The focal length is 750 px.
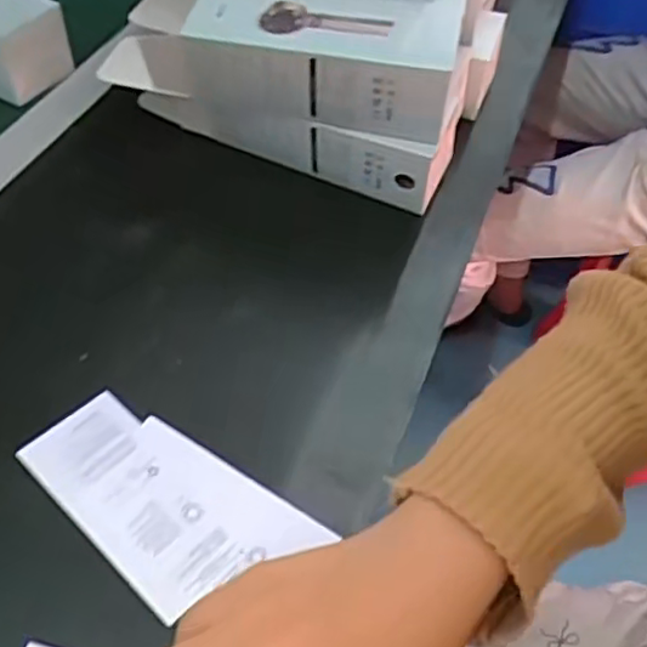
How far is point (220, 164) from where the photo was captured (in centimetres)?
53.7

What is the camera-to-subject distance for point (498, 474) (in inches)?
11.72

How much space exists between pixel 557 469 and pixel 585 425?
3.0 cm

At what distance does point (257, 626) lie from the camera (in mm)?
265

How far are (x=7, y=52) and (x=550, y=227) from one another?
0.651m

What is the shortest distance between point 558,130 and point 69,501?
3.324ft

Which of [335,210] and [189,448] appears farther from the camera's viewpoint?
[335,210]

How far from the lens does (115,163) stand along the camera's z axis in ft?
1.686

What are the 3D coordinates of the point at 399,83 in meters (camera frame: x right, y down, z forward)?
(0.044, -0.139, 0.430)

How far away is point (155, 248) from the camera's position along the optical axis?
19.13 inches

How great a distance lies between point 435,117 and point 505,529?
0.265m

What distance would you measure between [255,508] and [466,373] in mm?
995

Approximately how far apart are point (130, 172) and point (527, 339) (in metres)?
1.090

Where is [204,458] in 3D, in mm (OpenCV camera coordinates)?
(-61, 69, 380)

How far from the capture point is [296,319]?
1.609ft

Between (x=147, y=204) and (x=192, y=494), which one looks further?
(x=147, y=204)

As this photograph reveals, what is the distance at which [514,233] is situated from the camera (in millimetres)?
932

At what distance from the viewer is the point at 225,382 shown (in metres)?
0.496

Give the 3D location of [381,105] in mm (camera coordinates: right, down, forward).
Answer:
(35, -131, 447)

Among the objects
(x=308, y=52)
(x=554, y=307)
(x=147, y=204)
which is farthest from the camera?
(x=554, y=307)

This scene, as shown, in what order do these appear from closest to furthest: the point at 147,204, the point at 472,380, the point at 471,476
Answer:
the point at 471,476, the point at 147,204, the point at 472,380

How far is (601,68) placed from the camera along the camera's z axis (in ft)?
3.511
